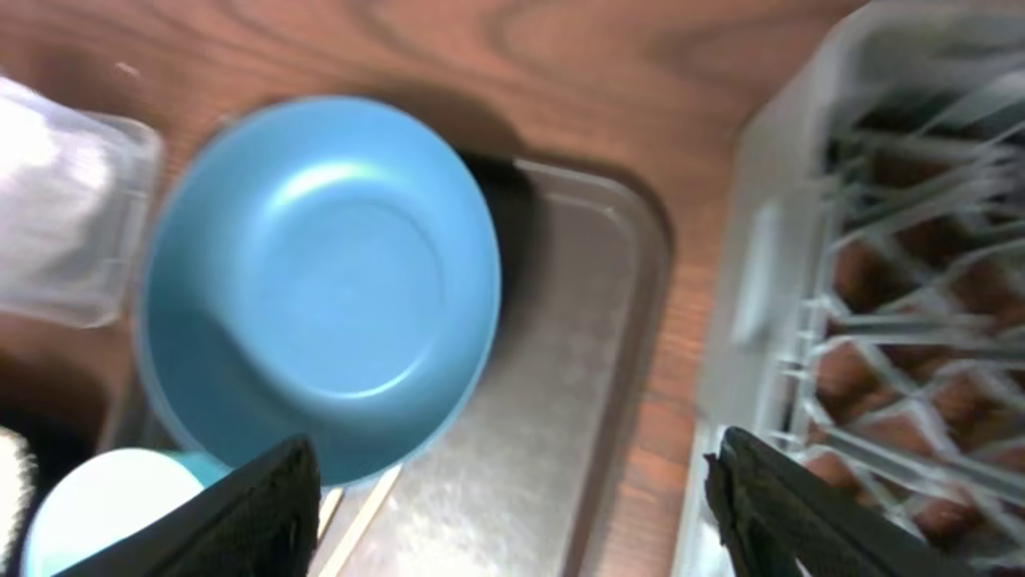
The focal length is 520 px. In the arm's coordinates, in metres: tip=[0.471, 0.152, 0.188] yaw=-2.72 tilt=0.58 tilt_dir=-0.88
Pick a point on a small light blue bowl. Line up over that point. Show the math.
Small light blue bowl: pixel (317, 314)
Where the gripper would land: (569, 396)
Error right in the image: about -0.148 m
Error up in the image: about 0.044 m
Image right, in the arm's axes = (cos(yaw), sin(yaw)) = (cos(-2.72), sin(-2.72)) = (-0.912, -0.409)
Image up, in the arm's axes = (-sin(yaw), cos(yaw)) = (0.409, -0.912)
Move = error right * image right + error up * image up = -0.148 * (-0.912, -0.409) + 0.044 * (0.409, -0.912) = (0.153, 0.020) m
Target = tip + move = (0.471, 0.152) + (0.153, 0.020) = (0.624, 0.172) m
Length of the move = sqrt(0.153^2 + 0.020^2) = 0.154 m
Lined up already (within 0.02 m)? 0.154 >= 0.02, so no
